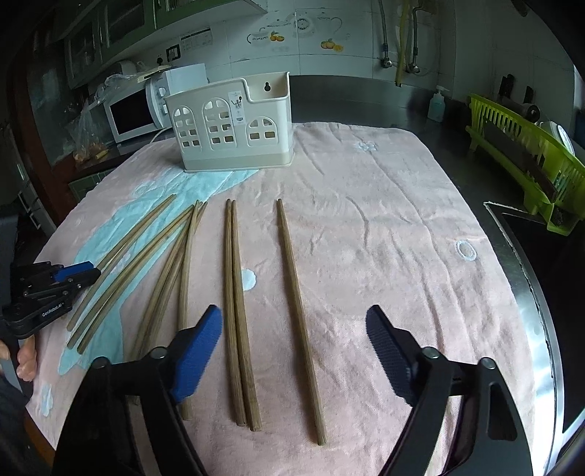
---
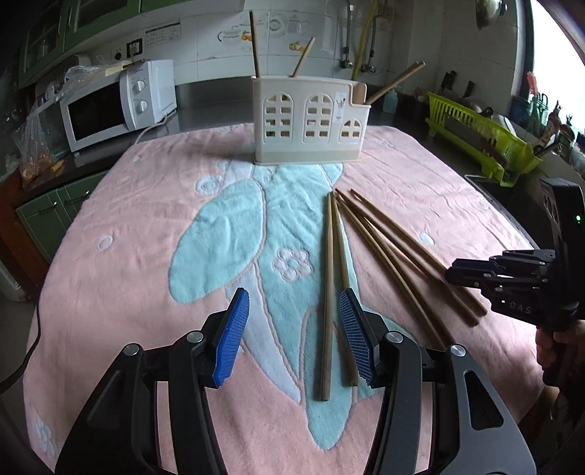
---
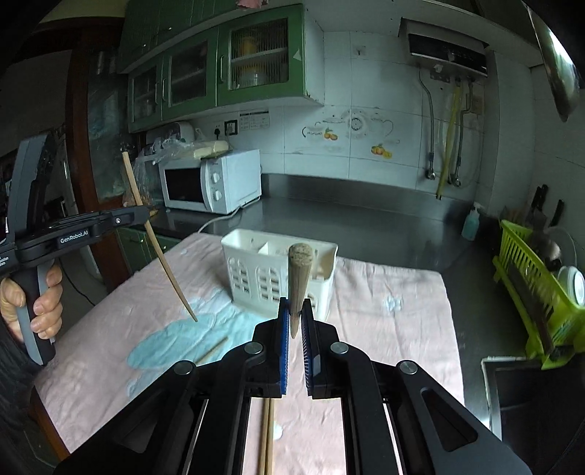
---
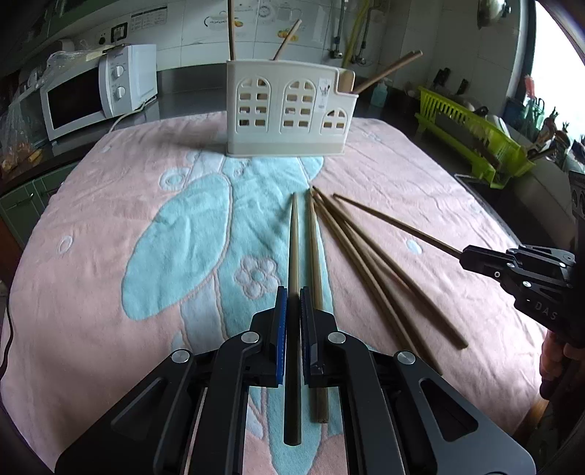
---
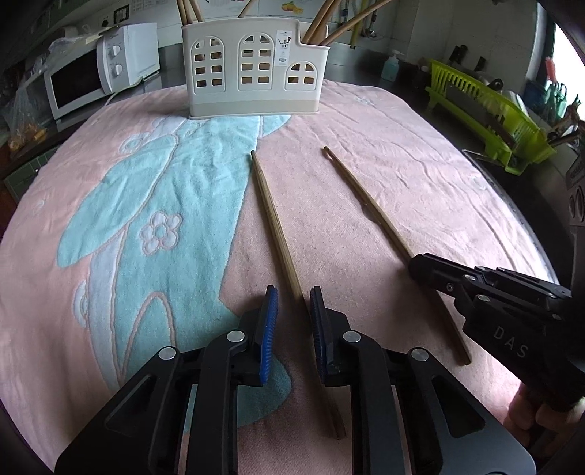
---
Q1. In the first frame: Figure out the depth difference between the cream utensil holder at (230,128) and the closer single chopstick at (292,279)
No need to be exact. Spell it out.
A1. Ten centimetres.

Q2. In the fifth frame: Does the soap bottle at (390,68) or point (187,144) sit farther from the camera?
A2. The soap bottle at (390,68).

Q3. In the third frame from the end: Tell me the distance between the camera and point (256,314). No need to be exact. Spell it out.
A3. Forty-two centimetres.

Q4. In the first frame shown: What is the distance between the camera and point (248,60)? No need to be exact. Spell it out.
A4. Seventy-eight centimetres.

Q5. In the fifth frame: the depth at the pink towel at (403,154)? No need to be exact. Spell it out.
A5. Twenty-six centimetres.

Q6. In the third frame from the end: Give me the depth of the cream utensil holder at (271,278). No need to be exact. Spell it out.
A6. Thirty-seven centimetres.

